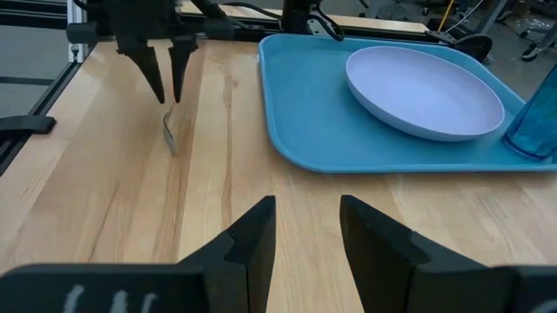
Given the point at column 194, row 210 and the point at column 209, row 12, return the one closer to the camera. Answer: The nearer one is the point at column 194, row 210.
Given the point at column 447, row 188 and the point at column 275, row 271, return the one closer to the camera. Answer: The nearer one is the point at column 275, row 271.
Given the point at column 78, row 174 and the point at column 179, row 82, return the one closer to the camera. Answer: The nearer one is the point at column 78, row 174.
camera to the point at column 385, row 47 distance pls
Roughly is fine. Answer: It's roughly 51 centimetres from the lens.
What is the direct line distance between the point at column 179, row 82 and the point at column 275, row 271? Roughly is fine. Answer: About 25 centimetres, straight-line.
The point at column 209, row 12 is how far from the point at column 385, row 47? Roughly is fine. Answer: Approximately 32 centimetres.
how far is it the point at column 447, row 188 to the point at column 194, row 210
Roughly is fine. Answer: My estimate is 30 centimetres.
